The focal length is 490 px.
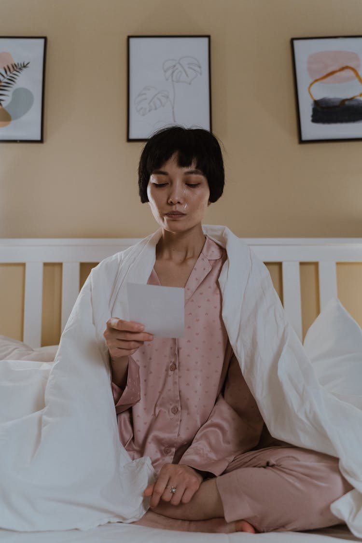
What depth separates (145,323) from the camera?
0.85 metres

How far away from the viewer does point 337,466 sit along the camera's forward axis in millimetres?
836

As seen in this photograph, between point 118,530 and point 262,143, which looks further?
point 262,143

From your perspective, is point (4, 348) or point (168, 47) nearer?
point (4, 348)

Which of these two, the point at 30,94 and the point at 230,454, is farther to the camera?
the point at 30,94

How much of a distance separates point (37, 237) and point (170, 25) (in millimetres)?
884

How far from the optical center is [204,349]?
1084mm

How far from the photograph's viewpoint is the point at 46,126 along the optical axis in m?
1.71

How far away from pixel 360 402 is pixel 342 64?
1.22 meters

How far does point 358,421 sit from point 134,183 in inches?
43.2

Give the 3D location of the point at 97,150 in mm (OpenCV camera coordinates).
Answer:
(-289, -421, 1701)

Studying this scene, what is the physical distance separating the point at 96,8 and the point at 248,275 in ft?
4.04

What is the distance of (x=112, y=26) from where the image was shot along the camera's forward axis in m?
1.74

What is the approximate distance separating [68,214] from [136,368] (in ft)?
2.67

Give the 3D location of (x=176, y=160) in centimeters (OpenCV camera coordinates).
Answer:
(-1, -25, 110)

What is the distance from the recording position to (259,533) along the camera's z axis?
2.61 feet

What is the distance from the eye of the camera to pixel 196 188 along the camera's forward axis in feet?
3.64

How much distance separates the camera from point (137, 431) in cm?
104

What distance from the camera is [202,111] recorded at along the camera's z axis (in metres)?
1.68

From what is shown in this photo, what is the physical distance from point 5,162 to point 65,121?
252 millimetres

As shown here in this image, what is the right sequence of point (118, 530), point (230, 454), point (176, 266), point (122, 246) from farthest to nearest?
1. point (122, 246)
2. point (176, 266)
3. point (230, 454)
4. point (118, 530)

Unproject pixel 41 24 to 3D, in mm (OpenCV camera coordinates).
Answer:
(-499, -881, 1748)

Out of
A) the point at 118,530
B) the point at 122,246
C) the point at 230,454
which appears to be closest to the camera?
the point at 118,530
